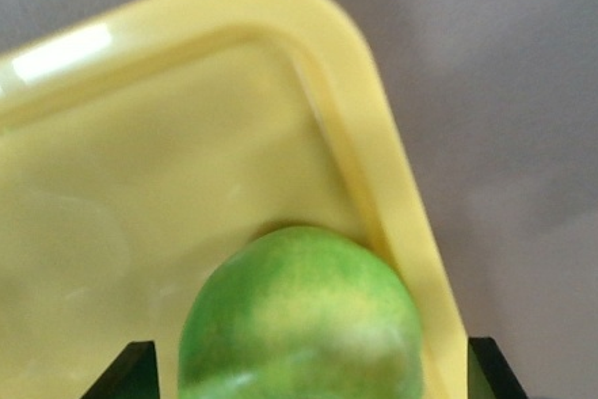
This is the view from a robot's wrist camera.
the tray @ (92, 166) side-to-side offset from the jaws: 7.2cm left
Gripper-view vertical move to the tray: up
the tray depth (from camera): 17.1cm
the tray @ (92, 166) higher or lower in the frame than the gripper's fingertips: higher
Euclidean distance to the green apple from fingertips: 2.2cm
